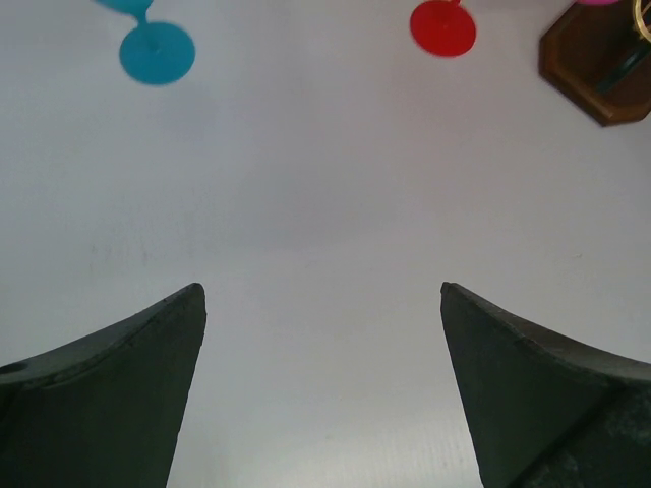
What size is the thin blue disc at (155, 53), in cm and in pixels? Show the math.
Actual size ≈ 7.5 cm
Opposite edges: (119, 53), (194, 53)
Size in the image = 194 - 119 = 75 px
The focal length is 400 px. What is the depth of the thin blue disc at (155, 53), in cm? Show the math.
Depth = focal length · actual size / size in the image = 400 · 7.5 / 75 = 40.0 cm
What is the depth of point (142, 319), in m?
0.107
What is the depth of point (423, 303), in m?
0.364
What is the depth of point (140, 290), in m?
0.351
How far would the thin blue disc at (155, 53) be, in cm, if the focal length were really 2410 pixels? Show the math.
Depth = focal length · actual size / size in the image = 2410 · 7.5 / 75 = 241.0 cm
